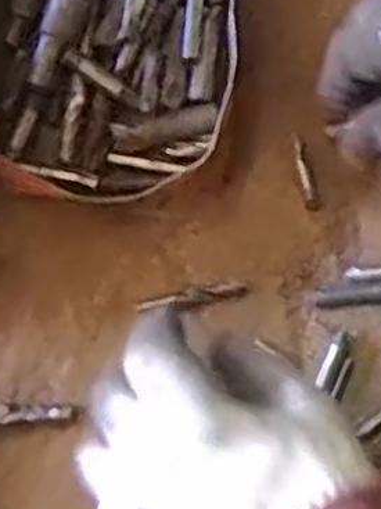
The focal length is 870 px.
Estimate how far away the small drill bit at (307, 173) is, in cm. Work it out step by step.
Opposite edges: (293, 135), (315, 211)
Physical size ≈ 4.6 cm
Size in the image = √((315 - 293)² + (211 - 135)²) = 79 px
Depth = focal length · physical size / size in the image = 870 · 4.6 / 79 = 50.7 cm
